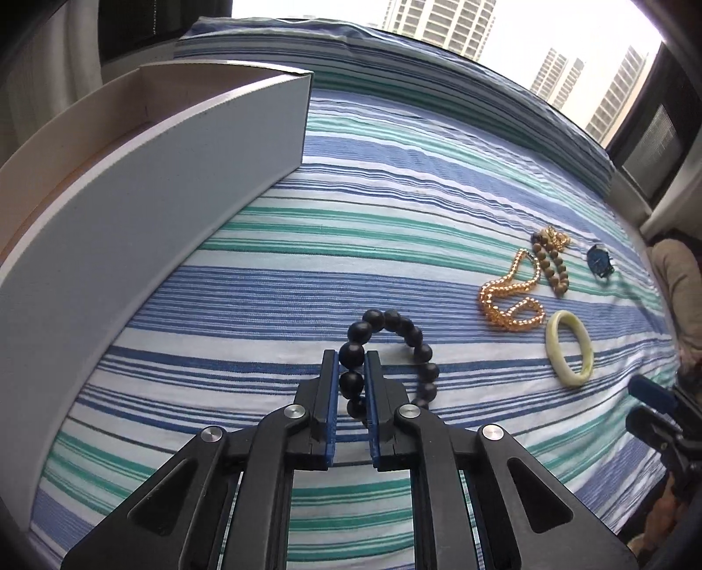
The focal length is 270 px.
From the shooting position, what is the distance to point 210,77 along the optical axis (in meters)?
0.184

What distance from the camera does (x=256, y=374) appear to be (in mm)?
146

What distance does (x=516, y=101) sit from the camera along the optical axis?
1.321ft

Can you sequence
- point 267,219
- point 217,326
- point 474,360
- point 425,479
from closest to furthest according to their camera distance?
1. point 425,479
2. point 217,326
3. point 474,360
4. point 267,219

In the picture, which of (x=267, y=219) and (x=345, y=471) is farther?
(x=267, y=219)

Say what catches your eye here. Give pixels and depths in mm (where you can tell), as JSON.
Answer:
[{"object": "black bead bracelet", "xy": [391, 360]}, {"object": "grey box", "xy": [176, 211], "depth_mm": 140}]

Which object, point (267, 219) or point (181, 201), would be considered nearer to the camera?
point (181, 201)

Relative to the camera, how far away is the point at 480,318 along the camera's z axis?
19.8 centimetres

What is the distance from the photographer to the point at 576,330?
21.1 cm

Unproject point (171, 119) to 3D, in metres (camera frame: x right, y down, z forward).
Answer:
(-0.098, -0.095, 0.103)

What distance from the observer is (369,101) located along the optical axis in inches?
15.51

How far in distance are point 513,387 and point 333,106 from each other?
43.5 centimetres

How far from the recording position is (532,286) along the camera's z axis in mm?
231

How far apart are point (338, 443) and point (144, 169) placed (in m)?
0.183

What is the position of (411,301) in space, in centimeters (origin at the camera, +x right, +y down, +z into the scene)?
(4.5, 0.8, 19.3)

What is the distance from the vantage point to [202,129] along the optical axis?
0.394 ft

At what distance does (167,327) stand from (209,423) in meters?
0.068

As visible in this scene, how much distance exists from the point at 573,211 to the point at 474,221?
0.326m
